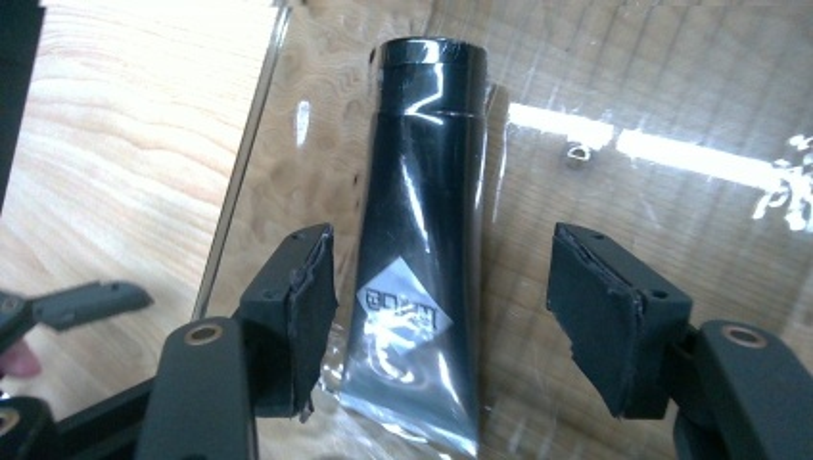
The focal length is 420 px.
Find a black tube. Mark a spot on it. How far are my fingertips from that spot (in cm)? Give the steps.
Where the fingertips would meet: at (438, 253), depth ≈ 11.2 cm
Black tube: at (422, 238), depth ≈ 13.8 cm
Forward = object depth - fingertip depth = 13.8 - 11.2 = 2.6 cm
Right of the fingertips ≈ -0.3 cm
Down from the fingertips ≈ -0.4 cm
Total distance = √(forward² + right² + down²) = √(2.6² + (-0.3)² + (-0.4)²) = 2.6 cm
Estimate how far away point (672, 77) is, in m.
0.137
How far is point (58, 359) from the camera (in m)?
0.271
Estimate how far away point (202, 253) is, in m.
0.218
